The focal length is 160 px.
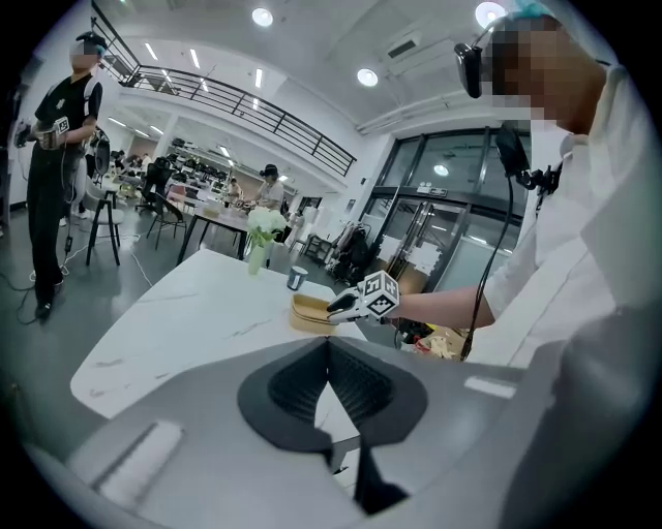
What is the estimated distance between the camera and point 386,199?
3.649 meters

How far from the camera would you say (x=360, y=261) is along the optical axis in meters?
3.532

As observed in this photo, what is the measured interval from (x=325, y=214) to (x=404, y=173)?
249.8 centimetres

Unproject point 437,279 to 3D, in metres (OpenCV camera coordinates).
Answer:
(1.856, 0.322, 2.328)

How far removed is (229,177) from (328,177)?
2.730 m

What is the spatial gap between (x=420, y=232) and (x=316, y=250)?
9.098ft

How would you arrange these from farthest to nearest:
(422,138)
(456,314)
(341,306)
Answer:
1. (422,138)
2. (341,306)
3. (456,314)

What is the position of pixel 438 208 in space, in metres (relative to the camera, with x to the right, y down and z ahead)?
(2.116, -1.007, 2.550)

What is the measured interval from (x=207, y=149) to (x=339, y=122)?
4.060 meters

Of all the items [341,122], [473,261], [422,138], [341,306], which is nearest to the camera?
[341,306]

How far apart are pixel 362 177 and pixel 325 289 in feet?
13.674

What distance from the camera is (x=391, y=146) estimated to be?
368.5 cm

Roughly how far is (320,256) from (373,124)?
428.8 cm

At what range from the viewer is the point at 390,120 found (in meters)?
3.225

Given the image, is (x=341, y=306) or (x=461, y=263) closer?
(x=341, y=306)

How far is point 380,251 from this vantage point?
11.371 feet

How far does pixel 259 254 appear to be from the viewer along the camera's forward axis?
24.14 inches

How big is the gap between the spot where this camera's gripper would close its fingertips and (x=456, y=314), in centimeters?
34.2

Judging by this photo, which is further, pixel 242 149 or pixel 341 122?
pixel 341 122

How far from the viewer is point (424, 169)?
2936mm

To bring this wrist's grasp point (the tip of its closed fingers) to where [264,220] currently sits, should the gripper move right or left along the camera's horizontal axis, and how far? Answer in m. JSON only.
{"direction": "left", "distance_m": 0.228}

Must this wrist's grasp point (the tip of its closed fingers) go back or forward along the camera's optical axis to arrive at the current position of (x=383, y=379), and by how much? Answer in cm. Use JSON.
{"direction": "back", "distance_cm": 5.1}

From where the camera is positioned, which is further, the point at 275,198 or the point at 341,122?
the point at 341,122

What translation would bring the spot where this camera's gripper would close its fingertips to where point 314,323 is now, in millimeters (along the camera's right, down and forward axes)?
(-46, 137, 338)

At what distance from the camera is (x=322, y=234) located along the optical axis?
468.9 centimetres

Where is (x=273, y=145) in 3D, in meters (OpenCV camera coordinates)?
(-1.362, -2.929, 3.314)

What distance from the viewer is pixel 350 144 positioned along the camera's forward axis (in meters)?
4.171
